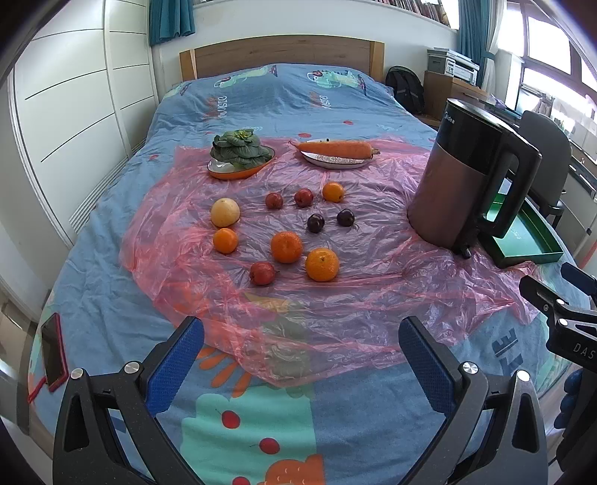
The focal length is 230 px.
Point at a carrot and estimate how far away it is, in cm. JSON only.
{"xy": [345, 149], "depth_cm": 51.5}
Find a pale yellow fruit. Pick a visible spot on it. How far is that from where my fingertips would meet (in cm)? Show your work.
Where the fingertips would meet: pixel (299, 311), depth ≈ 13.1 cm
Pale yellow fruit: pixel (224, 211), depth ≈ 36.7 cm
Ahead = object depth - fingertip depth = 36.7 - 13.1 = 23.6 cm
Right of the fingertips ≈ -12.5 cm
Down from the fingertips ≈ -10.3 cm
Straight-line distance = sqrt(ahead^2 + right^2 + down^2) = sqrt(23.6^2 + (-12.5)^2 + (-10.3)^2) = 28.6 cm
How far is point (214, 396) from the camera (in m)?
0.20
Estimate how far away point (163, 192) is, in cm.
44.8
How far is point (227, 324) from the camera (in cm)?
25.3
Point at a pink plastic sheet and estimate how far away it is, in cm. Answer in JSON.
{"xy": [297, 330], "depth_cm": 25.0}
